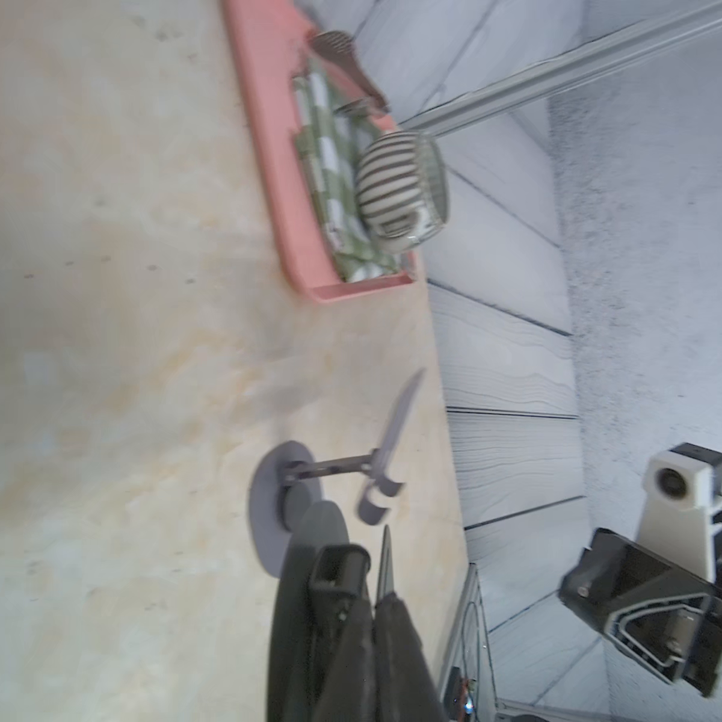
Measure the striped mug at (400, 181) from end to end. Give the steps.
Real size ≈ 10.6 cm
Edges: (395, 131), (407, 249)
Size in the image = sqrt((407 - 395)^2 + (249 - 131)^2) = 119 px
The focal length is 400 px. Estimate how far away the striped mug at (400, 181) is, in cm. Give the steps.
Distance = focal length * real size / size in the image = 400 * 10.6 / 119 = 35.6 cm
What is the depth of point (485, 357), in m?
0.69
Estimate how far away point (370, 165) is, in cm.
38.1
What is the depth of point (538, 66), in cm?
52.1
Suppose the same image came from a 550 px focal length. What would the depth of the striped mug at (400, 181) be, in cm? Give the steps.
Distance = focal length * real size / size in the image = 550 * 10.6 / 119 = 49.0 cm
